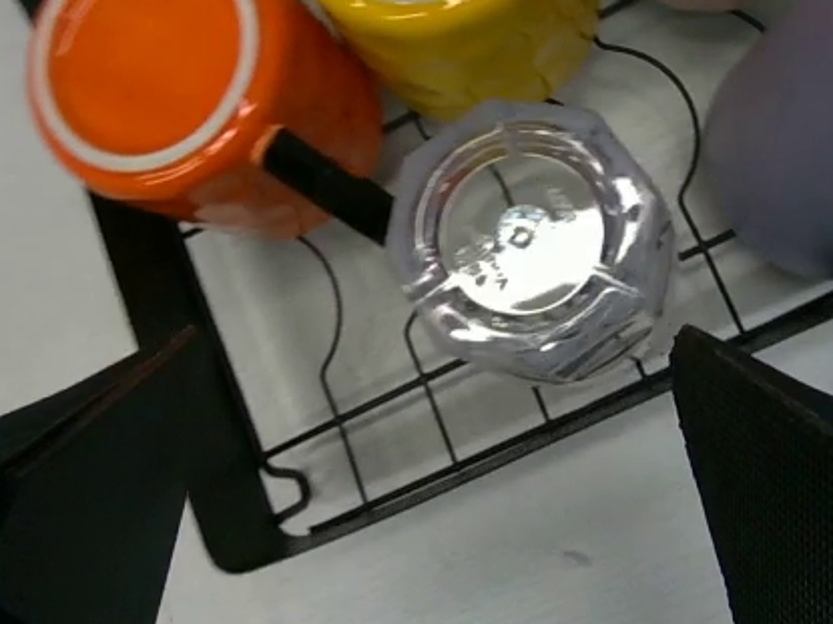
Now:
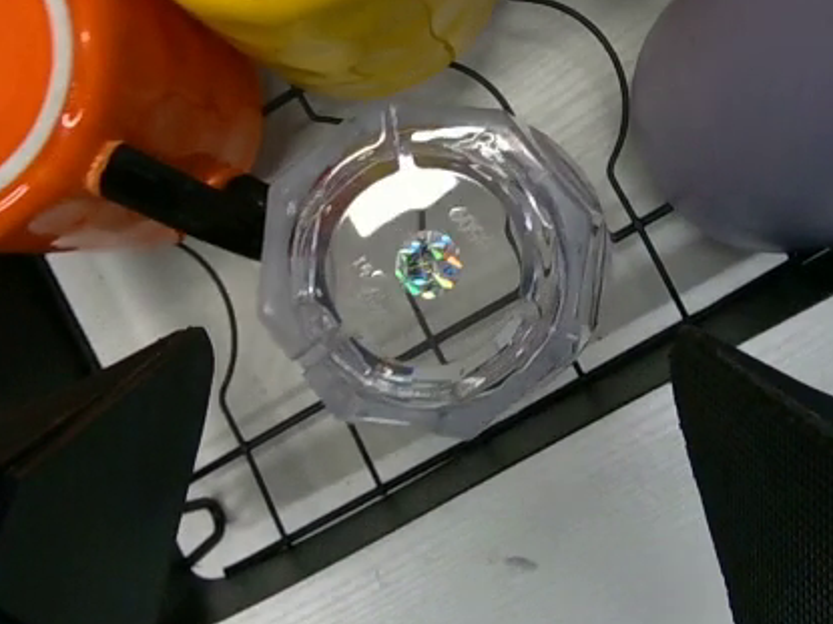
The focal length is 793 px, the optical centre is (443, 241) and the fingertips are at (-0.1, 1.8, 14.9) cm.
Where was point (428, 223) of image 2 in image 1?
[527, 199]
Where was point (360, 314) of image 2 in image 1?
[464, 267]
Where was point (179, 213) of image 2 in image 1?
[316, 194]
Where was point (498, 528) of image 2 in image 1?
[558, 520]
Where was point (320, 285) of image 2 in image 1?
[433, 244]
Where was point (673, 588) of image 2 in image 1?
[717, 596]
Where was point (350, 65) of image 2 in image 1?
[464, 85]
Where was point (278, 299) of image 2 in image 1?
[400, 252]
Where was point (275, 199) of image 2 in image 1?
[406, 172]
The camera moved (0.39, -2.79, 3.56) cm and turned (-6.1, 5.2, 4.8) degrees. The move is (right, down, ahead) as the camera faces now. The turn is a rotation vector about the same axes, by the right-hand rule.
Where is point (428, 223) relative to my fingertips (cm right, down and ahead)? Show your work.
Same point in image 1: (527, 199)
Lens distortion: small
With the camera's turn undone = (527, 199) rotated by (6.1, -5.2, -4.8) degrees = (448, 110)
Disparity in y = 110 - 223 = -113 px
Pixels from centre = 110 - 241 = -131 px
Depth = (focal length × move down - pixels from centre × move ahead) / disparity = (793 × (-2.79) - (-131) × 3.56) / (-113) = (-2212.47 - (-466.36)) / (-113) = -1746.11 / (-113) = 15.5 cm
Right of the camera = (x - centre x) × depth / focal length = (428 - 443) × 15.5 / 793 = -0.3 cm
Down from the camera = (y - centre y) × depth / focal length = (223 - 241) × 15.5 / 793 = -0.4 cm
From the fingertips = (right, down, depth) - fingertips = (-0.3, -0.4, 15.5) - (-0.1, 1.8, 14.9) = (-0.2, -2.2, 0.6) cm
Is that point where the fingertips would close? no
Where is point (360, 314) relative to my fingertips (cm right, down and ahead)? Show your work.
Same point in image 1: (464, 267)
Lens distortion: small
With the camera's turn undone = (464, 267) rotated by (6.1, -5.2, -4.8) degrees = (390, 184)
Disparity in y = 184 - 314 = -130 px
Pixels from centre = 184 - 241 = -57 px
Depth = (focal length × move down - pixels from centre × move ahead) / disparity = (793 × (-2.79) - (-57) × 3.56) / (-130) = (-2212.47 - (-202.92)) / (-130) = -2009.55 / (-130) = 15.5 cm
Right of the camera = (x - centre x) × depth / focal length = (360 - 443) × 15.5 / 793 = -1.6 cm
Down from the camera = (y - centre y) × depth / focal length = (314 - 241) × 15.5 / 793 = 1.4 cm
From the fingertips = (right, down, depth) - fingertips = (-1.6, 1.4, 15.5) - (-0.1, 1.8, 14.9) = (-1.5, -0.4, 0.6) cm
Is that point where the fingertips would close? maybe
